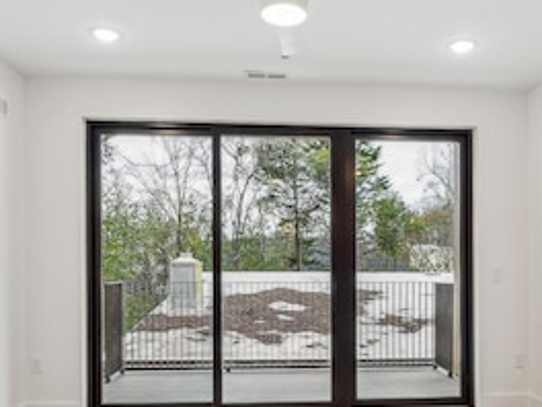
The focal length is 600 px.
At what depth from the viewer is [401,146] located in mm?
4670

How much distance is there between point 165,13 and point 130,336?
8.02 feet

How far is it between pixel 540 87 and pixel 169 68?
8.75ft

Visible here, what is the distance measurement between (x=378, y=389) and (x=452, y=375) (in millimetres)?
610

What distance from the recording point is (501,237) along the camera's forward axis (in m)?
4.45

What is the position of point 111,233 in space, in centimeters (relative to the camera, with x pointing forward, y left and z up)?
(455, 117, -24)

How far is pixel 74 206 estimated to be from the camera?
4402 millimetres

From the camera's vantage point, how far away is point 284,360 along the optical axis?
464cm

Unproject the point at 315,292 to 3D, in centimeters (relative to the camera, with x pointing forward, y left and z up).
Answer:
(454, -35, -70)

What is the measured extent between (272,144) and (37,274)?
1.93 meters

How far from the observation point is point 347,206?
4.54 meters

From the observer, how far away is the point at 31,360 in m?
4.28

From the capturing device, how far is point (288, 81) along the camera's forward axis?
14.7 ft

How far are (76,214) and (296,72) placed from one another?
73.0 inches

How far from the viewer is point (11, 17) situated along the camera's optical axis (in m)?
3.44

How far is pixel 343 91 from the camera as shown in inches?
179

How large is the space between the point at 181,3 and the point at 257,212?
5.86 ft

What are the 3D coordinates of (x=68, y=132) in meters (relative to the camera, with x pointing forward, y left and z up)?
(4.45, 1.42, 0.49)
